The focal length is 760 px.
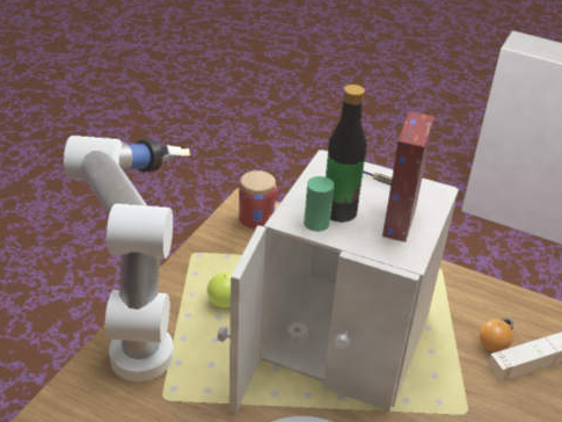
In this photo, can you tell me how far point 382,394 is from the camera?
1318 millimetres

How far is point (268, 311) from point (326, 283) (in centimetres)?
24.6

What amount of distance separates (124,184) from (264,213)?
0.397 meters

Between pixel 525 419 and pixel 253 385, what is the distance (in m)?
0.492

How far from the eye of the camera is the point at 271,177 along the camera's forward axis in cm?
168.8

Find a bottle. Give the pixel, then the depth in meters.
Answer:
[347, 157], 1.160 meters

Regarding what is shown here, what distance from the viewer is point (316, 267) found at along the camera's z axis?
5.169 feet

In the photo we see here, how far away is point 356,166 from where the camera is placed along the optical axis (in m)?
1.174

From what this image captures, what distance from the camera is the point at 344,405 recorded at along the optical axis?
1.348 metres

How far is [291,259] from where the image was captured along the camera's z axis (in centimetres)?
141.2

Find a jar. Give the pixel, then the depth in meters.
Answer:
(256,198), 1.658 meters

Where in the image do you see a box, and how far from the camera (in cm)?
(534, 355), 140.8 cm

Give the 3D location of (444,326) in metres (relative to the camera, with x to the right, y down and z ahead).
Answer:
(0.328, 0.232, 1.507)

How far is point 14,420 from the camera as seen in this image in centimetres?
130.1

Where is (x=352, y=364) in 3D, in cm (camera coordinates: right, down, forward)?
(12.4, 26.5, 130.5)

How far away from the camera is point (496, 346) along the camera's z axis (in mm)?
1426
